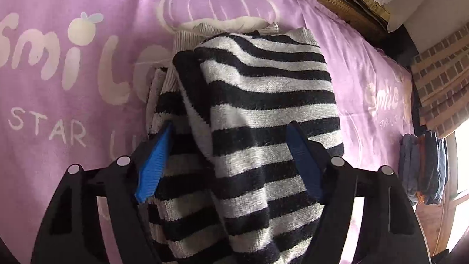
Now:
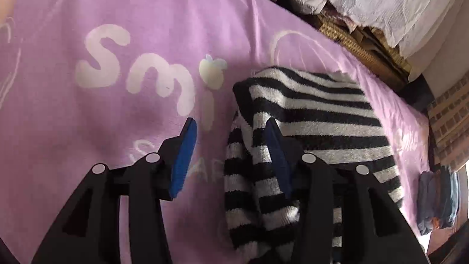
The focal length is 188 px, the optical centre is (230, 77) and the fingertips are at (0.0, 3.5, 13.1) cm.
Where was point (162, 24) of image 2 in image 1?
out of view
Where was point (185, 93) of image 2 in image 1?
[51, 58]
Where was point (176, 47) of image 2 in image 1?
[53, 16]
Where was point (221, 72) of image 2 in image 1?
[93, 27]
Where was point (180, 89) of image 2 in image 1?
[47, 55]
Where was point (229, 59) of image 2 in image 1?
[106, 11]
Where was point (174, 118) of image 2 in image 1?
[39, 83]
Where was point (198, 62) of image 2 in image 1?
[69, 23]
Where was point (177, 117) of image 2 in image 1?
[41, 82]
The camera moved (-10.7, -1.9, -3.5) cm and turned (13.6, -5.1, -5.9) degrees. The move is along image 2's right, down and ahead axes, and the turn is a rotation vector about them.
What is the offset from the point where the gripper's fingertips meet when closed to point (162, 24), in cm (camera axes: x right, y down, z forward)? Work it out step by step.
In image 1: out of view, so can't triangulate
Depth by eye ≈ 18.1 cm
Right of the camera ≈ -7.0 cm
Down from the camera ≈ -5.5 cm
From the fingertips = (right, down, depth) - fingertips = (-7.0, -5.5, 18.1) - (0.0, 3.5, 13.1) = (-7.0, -9.0, 5.0) cm
Between the fingers? no
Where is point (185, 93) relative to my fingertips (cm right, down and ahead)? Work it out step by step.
In image 1: (51, 58)
Lens distortion: too large to triangulate
Depth by eye ≈ 15.6 cm
Right of the camera ≈ -3.9 cm
Down from the camera ≈ 1.3 cm
From the fingertips = (right, down, depth) - fingertips = (-3.9, 1.3, 15.6) - (0.0, 3.5, 13.1) = (-3.9, -2.2, 2.5) cm
Between the fingers? no
